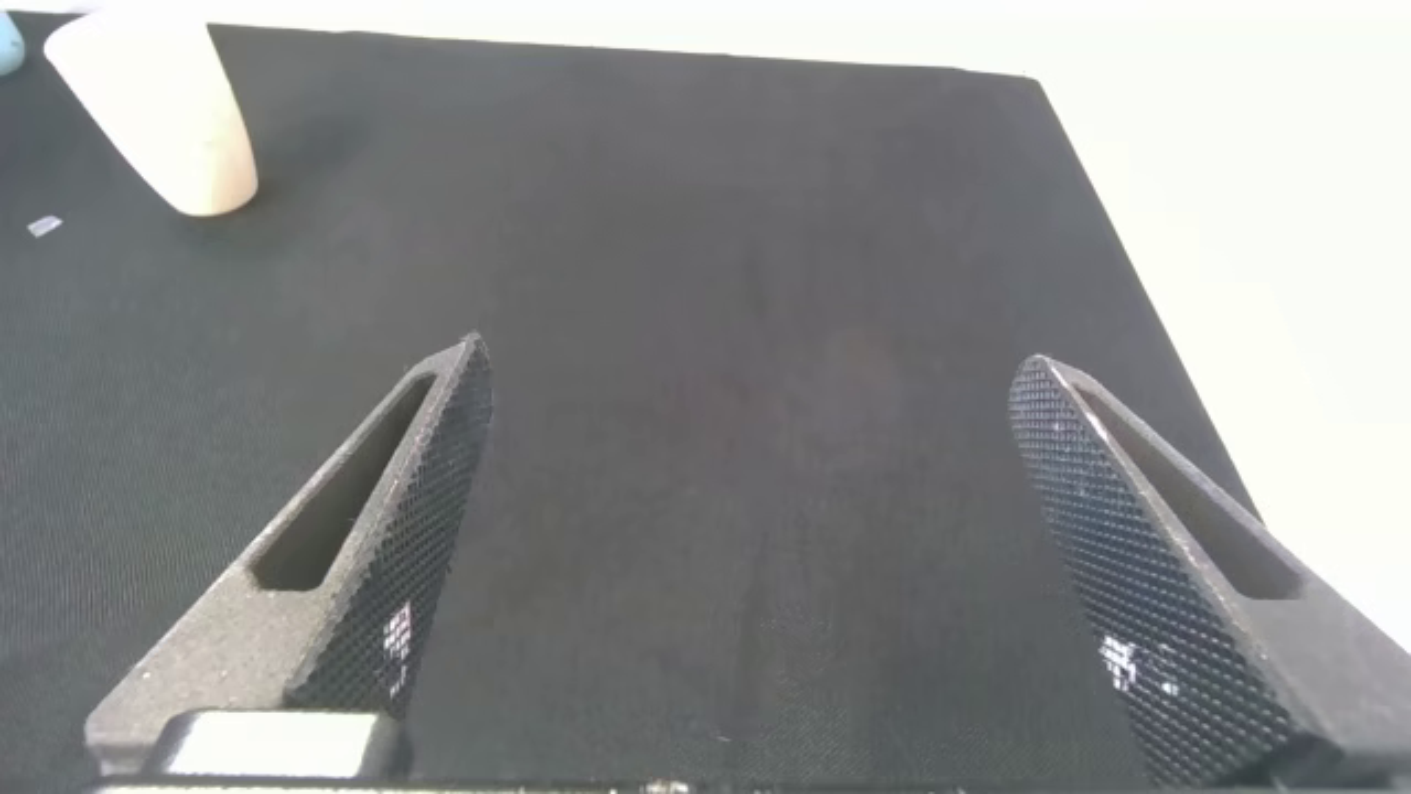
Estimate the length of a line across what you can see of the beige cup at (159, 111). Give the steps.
Actual size ≈ 8.0 cm
Edge pixels: (114, 145), (222, 64)
Size in the image = √((222 - 114)² + (145 - 64)²) = 135 px
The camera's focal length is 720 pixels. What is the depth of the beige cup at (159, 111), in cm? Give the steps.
Depth = focal length · actual size / size in the image = 720 · 8.0 / 135 = 42.7 cm
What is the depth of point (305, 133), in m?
0.52
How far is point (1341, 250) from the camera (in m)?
0.50
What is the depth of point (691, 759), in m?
0.28
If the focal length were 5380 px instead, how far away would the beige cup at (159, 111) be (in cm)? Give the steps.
Depth = focal length · actual size / size in the image = 5380 · 8.0 / 135 = 318.8 cm
